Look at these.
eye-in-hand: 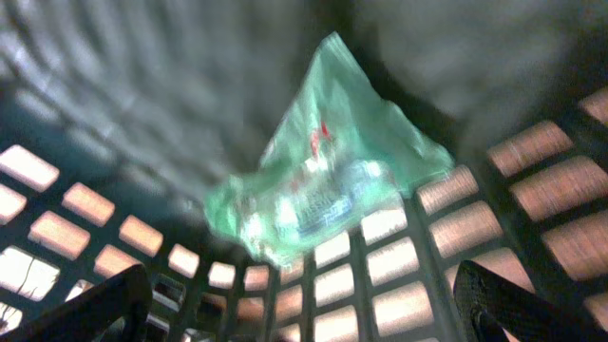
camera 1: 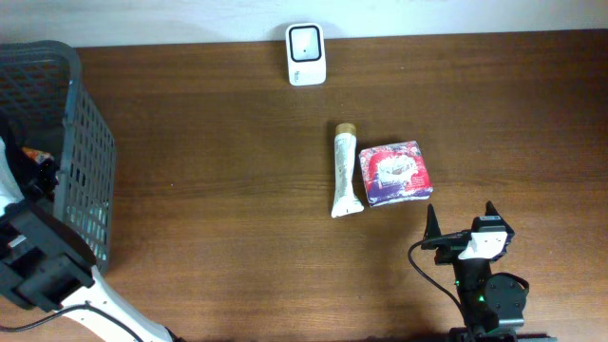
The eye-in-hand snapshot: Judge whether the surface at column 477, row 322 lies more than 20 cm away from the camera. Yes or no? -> no
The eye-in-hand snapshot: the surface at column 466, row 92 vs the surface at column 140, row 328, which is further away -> surface at column 466, row 92
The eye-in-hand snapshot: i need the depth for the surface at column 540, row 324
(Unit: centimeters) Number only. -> 6
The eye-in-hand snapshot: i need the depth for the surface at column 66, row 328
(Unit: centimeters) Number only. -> 6
